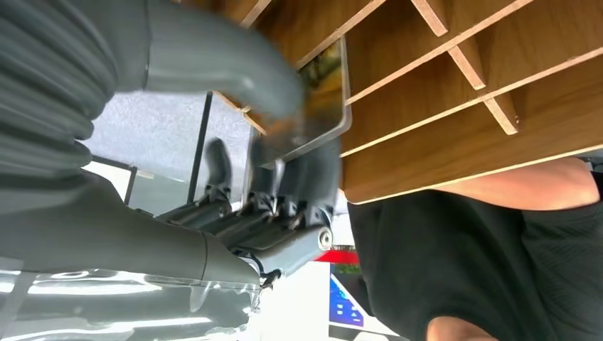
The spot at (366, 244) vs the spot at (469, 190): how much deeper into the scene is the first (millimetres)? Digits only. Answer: 293
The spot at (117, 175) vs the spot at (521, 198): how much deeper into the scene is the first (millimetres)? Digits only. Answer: 2191
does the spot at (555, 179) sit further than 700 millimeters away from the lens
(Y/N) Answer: N.
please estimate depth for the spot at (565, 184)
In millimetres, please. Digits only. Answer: 380
